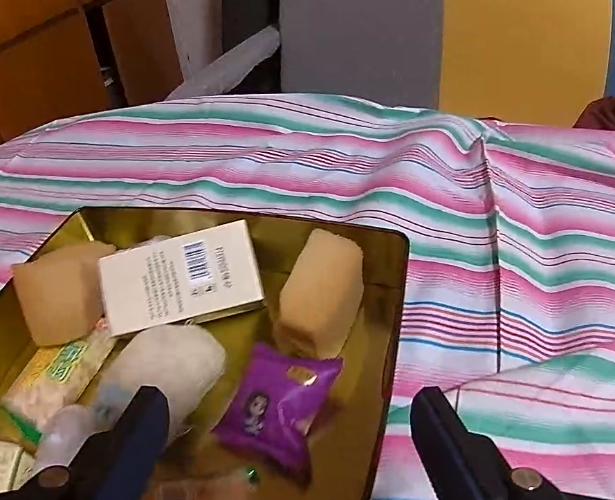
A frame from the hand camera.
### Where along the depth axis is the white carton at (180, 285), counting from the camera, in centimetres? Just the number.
24.6

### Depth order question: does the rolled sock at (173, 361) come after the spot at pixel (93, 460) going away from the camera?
yes

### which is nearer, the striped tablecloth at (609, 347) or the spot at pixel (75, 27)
striped tablecloth at (609, 347)

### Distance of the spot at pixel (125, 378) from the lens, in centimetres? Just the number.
20.6

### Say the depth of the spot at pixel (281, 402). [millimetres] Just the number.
206

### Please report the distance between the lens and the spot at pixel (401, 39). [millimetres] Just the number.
834

